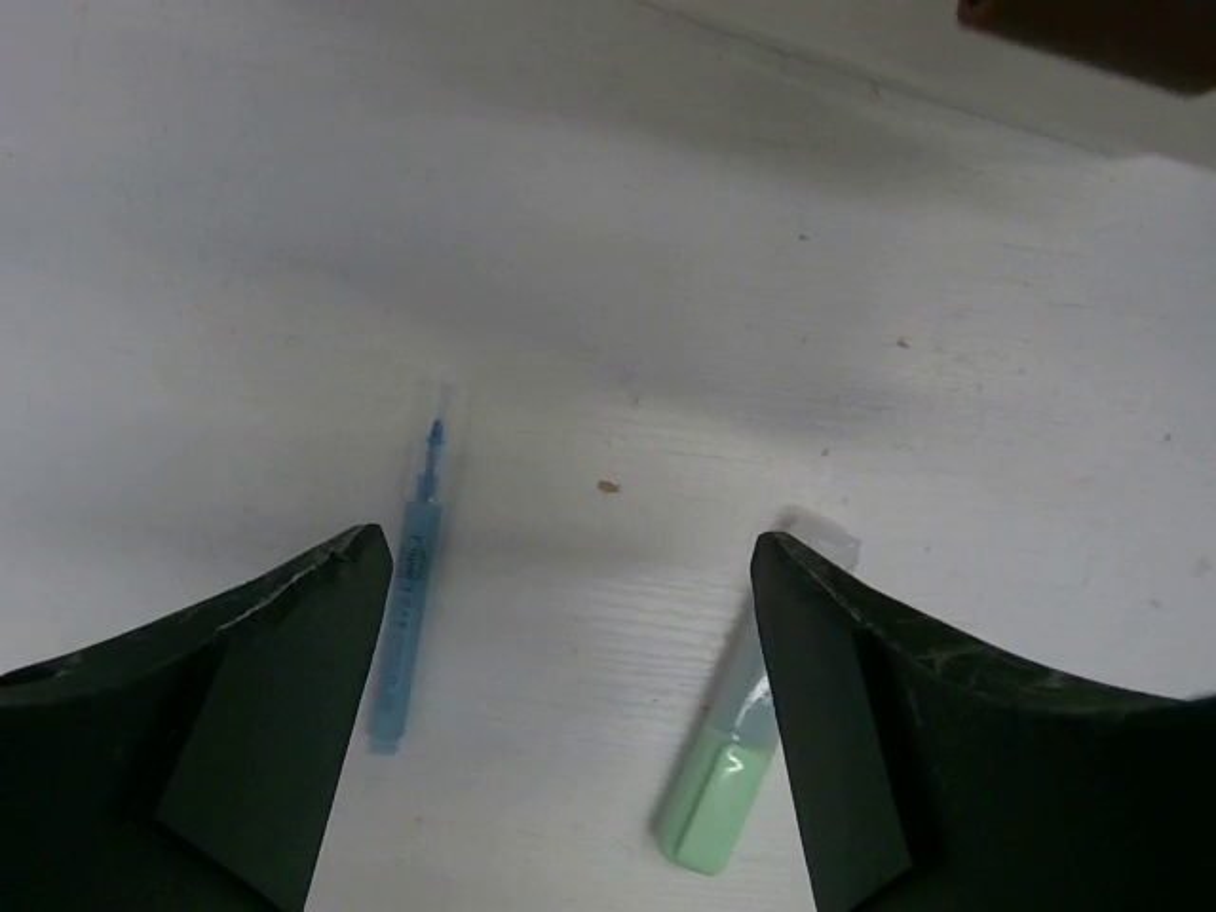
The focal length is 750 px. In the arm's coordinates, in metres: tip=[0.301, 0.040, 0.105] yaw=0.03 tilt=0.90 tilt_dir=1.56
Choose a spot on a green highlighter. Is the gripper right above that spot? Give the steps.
Green highlighter: at (728, 772)
Going straight down, the gripper lands at: (564, 518)
Offset right in the picture ≈ 0.051 m
Offset up in the picture ≈ -0.079 m
Picture right, in the arm's axes = (cos(yaw), sin(yaw)) = (cos(0.03), sin(0.03)) = (1.000, 0.030)
Picture up, in the arm's axes = (-sin(yaw), cos(yaw)) = (-0.030, 1.000)
Move = offset right × picture right + offset up × picture up = 0.051 × (1.000, 0.030) + (-0.079) × (-0.030, 1.000) = (0.053, -0.077) m
Target = tip + move = (0.301, 0.040) + (0.053, -0.077) = (0.354, -0.037) m
Distance to move = √(0.053² + (-0.077)²) = 0.093 m
Lined up (within 0.02 m)? 0.093 ≥ 0.02, so no
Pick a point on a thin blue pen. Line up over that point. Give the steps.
Thin blue pen: at (405, 589)
Going straight down, the gripper lands at: (564, 518)
Offset right in the picture ≈ -0.051 m
Offset up in the picture ≈ -0.023 m
Picture right, in the arm's axes = (cos(yaw), sin(yaw)) = (cos(0.03), sin(0.03)) = (1.000, 0.030)
Picture up, in the arm's axes = (-sin(yaw), cos(yaw)) = (-0.030, 1.000)
Move = offset right × picture right + offset up × picture up = -0.051 × (1.000, 0.030) + (-0.023) × (-0.030, 1.000) = (-0.050, -0.025) m
Target = tip + move = (0.301, 0.040) + (-0.050, -0.025) = (0.251, 0.015) m
Distance to move = √((-0.050)² + (-0.025)²) = 0.056 m
Already lined up (within 0.02 m)? 0.056 ≥ 0.02, so no
